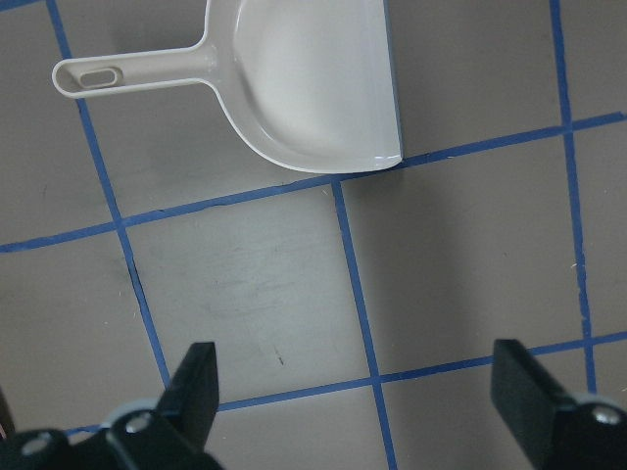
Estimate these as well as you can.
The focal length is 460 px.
The dustpan handle lies at roughly 38 cm from the camera.
The overall length of the dustpan handle works out to 13 cm.
For the dustpan handle, the width is 3 cm.
